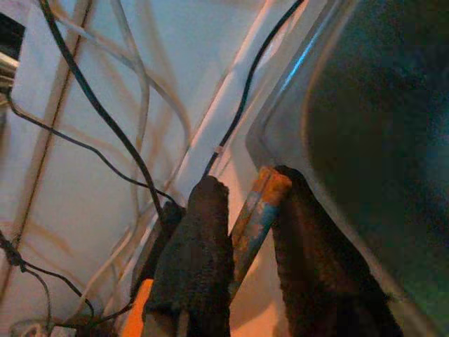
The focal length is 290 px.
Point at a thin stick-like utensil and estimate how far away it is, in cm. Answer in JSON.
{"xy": [256, 211], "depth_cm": 8.6}
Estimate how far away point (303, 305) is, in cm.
6.5
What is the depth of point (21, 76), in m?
0.28
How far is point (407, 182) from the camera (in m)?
0.22
